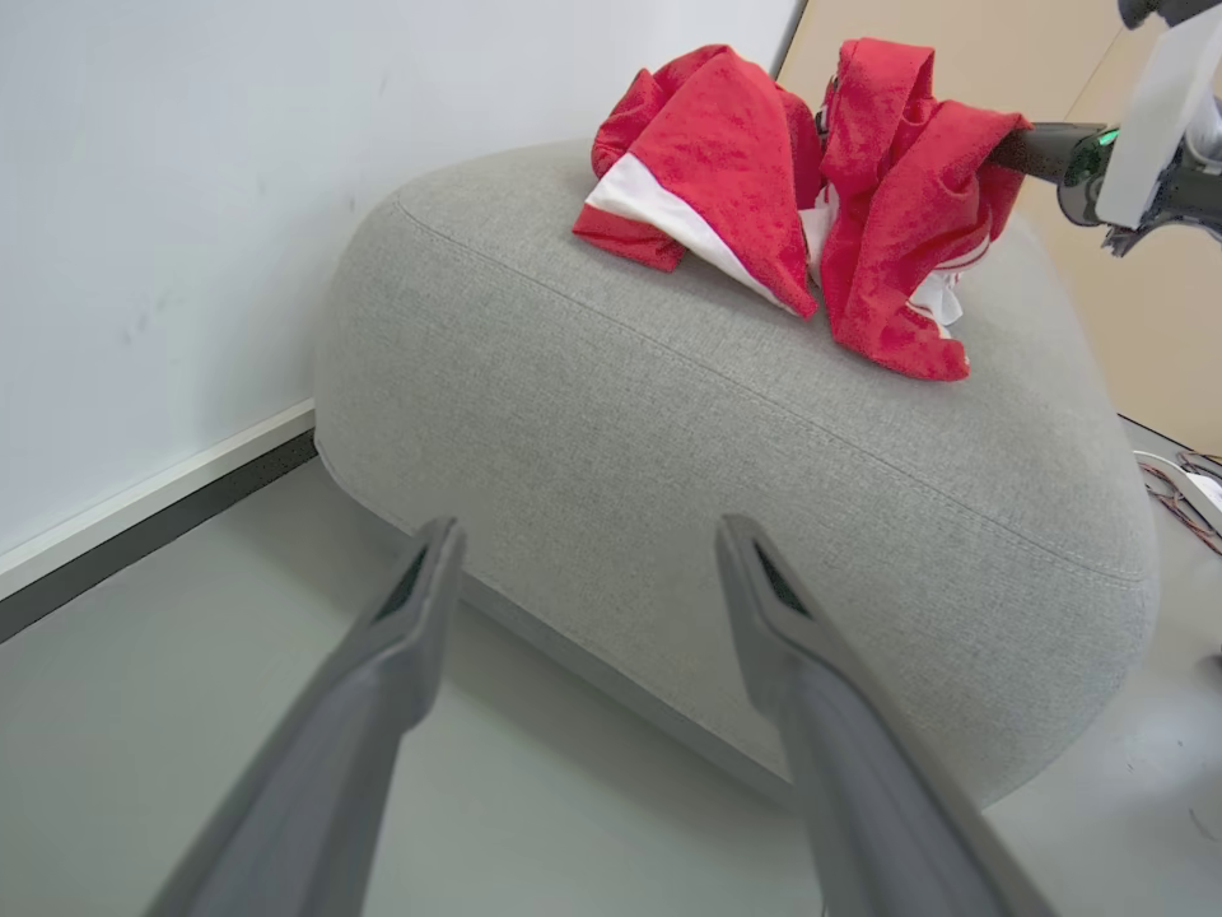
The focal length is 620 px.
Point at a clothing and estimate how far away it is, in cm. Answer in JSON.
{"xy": [871, 212], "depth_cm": 32.7}
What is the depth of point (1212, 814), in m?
0.628
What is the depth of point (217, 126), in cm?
40.3
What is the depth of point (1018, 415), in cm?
35.3
